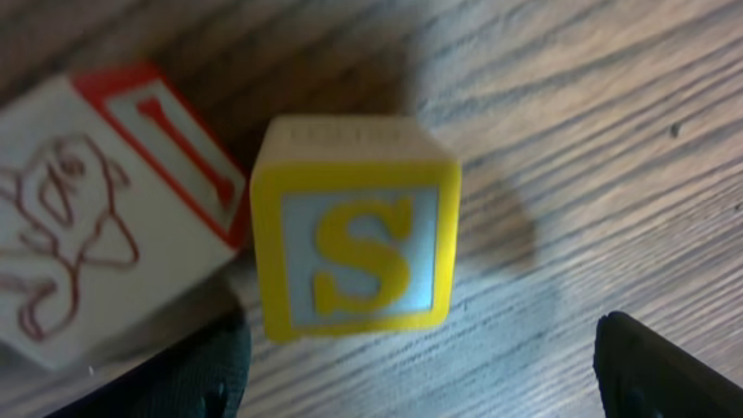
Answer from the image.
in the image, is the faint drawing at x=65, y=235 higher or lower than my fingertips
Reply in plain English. The faint drawing at x=65, y=235 is higher in the image.
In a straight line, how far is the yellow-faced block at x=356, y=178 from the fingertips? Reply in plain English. It's 0.049 m.
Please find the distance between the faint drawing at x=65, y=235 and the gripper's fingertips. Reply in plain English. Roughly 0.067 m.
